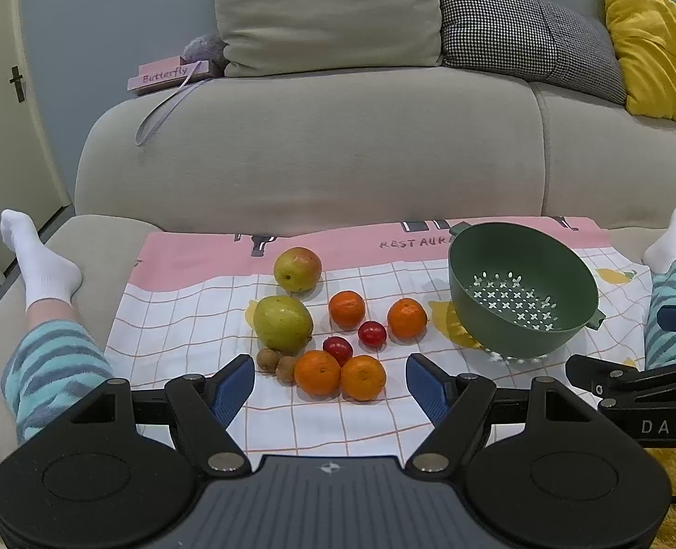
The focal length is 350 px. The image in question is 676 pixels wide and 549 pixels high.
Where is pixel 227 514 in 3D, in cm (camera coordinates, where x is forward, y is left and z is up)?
(4.4, 1.8, -3.9)

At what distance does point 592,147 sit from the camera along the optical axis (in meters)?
0.574

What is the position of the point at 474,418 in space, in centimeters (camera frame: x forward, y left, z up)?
(7.7, -3.4, -3.6)

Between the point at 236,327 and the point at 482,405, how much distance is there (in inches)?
15.19

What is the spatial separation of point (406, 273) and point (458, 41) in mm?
487

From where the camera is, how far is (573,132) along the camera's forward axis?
56.9cm

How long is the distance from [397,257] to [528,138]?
377mm

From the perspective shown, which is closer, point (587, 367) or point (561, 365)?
point (587, 367)

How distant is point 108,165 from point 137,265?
0.794 ft

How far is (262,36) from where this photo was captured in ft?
1.690

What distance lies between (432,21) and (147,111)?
586 mm

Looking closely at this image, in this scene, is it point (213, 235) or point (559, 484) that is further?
point (213, 235)

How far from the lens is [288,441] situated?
31.3 cm

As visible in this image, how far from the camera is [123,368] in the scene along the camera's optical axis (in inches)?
15.77

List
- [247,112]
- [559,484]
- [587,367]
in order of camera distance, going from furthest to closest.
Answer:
[247,112] → [587,367] → [559,484]

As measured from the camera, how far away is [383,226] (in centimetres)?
60.3

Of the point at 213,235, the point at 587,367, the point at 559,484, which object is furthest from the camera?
the point at 213,235

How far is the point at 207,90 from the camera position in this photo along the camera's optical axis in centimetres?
55.9

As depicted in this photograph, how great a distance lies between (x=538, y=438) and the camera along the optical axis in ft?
0.199

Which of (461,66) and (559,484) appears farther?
(461,66)

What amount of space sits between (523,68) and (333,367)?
682mm

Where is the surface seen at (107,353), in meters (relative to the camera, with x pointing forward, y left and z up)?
(0.395, 0.317, -0.108)

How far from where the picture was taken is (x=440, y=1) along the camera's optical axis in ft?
1.792
